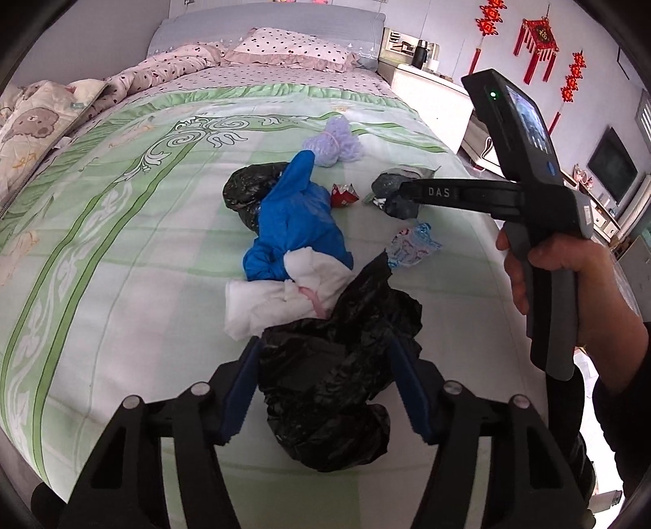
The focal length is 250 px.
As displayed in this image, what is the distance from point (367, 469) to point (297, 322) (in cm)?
9.2

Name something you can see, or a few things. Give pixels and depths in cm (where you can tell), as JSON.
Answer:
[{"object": "green patterned bedspread", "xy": [122, 252], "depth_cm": 17.0}, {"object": "red foil wrapper", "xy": [345, 194], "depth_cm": 22.4}, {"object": "clear printed wrapper", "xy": [411, 246]}, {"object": "blue glove", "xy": [297, 220], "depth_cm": 15.3}, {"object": "crumpled black plastic bag", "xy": [338, 366], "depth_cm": 10.0}]

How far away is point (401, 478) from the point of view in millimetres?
102

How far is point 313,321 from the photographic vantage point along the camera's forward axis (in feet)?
0.399

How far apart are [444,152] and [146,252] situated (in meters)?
0.467

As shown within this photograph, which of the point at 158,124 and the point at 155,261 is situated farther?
the point at 158,124

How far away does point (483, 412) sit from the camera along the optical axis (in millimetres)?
62

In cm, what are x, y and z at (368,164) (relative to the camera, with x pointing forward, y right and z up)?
(30.3, 5.7, 14.8)

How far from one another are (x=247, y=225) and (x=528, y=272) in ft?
0.701

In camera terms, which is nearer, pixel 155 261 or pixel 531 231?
pixel 531 231

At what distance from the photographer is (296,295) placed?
135mm

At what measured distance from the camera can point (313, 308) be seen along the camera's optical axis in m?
0.134

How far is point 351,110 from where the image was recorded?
46.2 cm

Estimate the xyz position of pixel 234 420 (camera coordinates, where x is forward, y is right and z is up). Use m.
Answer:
(0.070, -0.030, -0.048)

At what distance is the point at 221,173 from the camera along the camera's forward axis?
0.848ft

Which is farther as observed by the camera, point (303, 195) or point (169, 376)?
point (303, 195)

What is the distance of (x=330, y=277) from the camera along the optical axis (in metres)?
0.138

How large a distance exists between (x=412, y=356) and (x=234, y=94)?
779 mm
